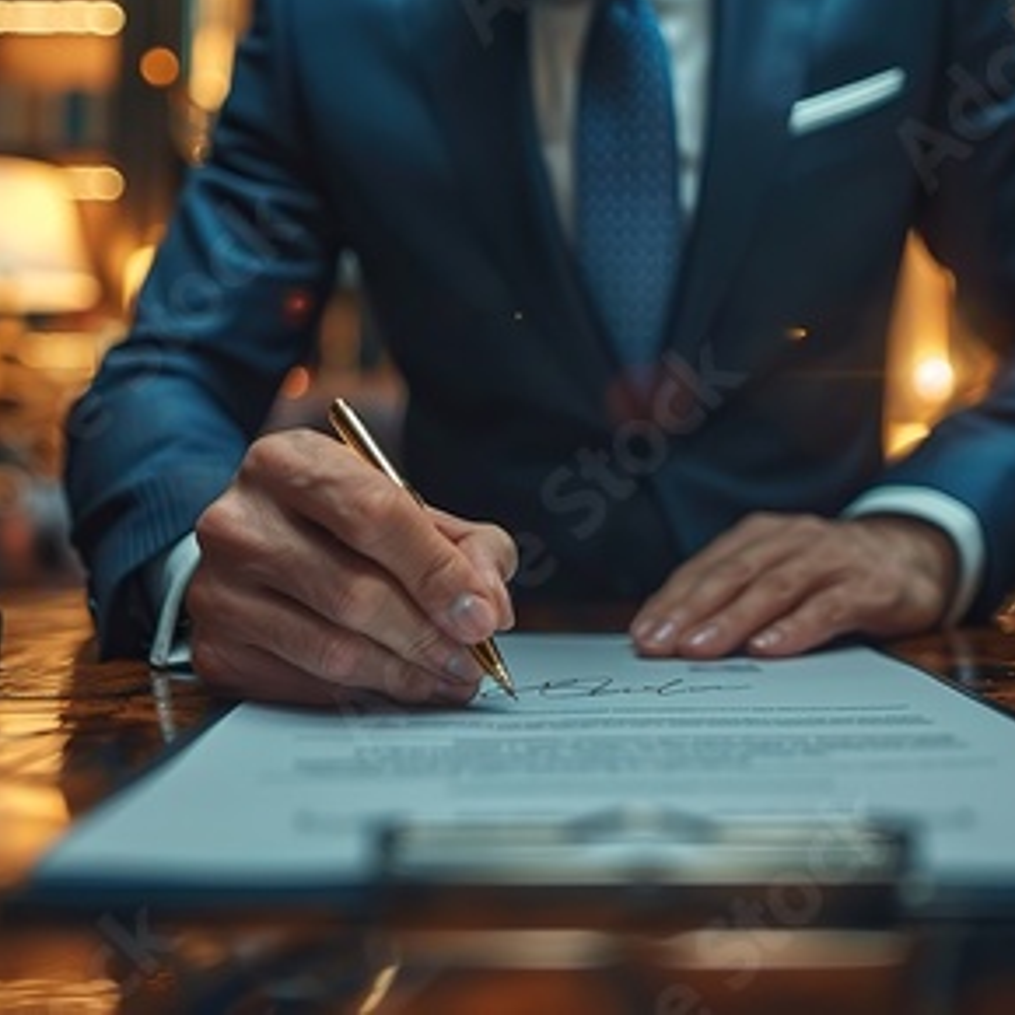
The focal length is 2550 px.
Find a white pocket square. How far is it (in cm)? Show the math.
Location: (845, 99)
Opposite edges: (792, 124), (904, 75)
Span in the image = sqrt((904 - 792)^2 + (124 - 75)^2) = 122 px
True span: about 7.4 cm
Depth = focal length * true span / span in the image = 2550 * 7.4 / 122 = 154.7 cm
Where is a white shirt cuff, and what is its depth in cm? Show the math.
Location: (939, 519)
Opposite edges: (890, 488), (981, 575)
Span in the image = sqrt((981 - 890)^2 + (575 - 488)^2) = 126 px
True span: about 6.7 cm
Depth = focal length * true span / span in the image = 2550 * 6.7 / 126 = 135.6 cm
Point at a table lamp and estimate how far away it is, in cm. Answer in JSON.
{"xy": [5, 281], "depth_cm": 426.0}
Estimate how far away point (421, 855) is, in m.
0.735
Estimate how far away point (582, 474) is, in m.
1.591
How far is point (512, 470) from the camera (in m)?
1.617
